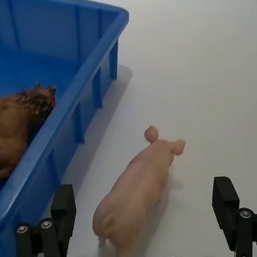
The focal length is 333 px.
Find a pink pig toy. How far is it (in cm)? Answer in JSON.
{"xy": [137, 185], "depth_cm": 20.3}
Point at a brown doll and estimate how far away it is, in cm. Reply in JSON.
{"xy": [0, 136], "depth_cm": 25.0}
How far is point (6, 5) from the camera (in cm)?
34.2
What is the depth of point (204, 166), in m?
0.28
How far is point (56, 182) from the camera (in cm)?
24.0
